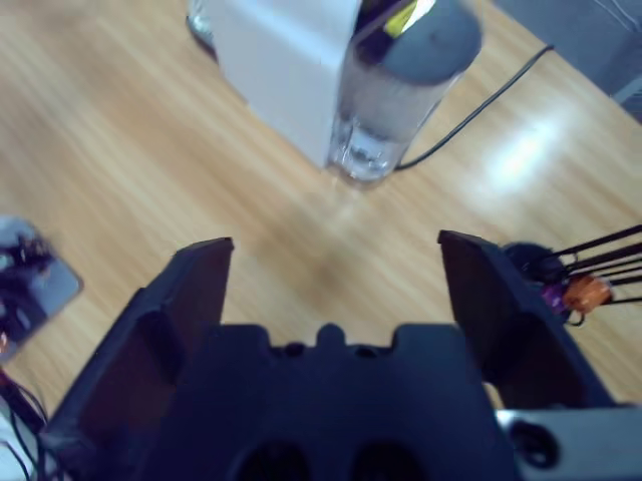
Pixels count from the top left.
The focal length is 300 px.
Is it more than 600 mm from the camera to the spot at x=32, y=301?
No.
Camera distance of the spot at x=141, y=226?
Approx. 325 mm.
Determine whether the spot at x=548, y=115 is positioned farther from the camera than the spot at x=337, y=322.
Yes.
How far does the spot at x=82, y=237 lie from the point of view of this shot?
Approx. 316 mm.
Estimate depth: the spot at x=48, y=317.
Approx. 289 mm.
